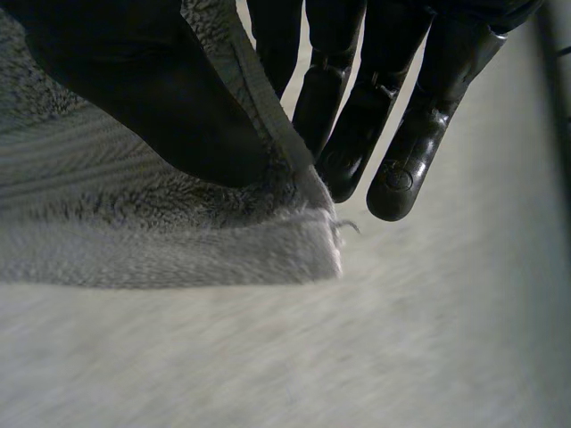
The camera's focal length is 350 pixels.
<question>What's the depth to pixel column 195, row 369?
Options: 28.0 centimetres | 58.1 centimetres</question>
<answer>58.1 centimetres</answer>
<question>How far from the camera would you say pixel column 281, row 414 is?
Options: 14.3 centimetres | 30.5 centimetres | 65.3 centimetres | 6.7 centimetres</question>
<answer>65.3 centimetres</answer>
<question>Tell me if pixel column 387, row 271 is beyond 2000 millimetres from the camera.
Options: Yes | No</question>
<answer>No</answer>
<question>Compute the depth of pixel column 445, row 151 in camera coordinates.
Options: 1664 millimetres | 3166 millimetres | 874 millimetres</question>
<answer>874 millimetres</answer>
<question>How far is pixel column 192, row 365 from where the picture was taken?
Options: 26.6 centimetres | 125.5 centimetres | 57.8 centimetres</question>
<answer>57.8 centimetres</answer>
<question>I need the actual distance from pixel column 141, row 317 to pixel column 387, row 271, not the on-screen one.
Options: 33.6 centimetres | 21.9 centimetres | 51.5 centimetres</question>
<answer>51.5 centimetres</answer>
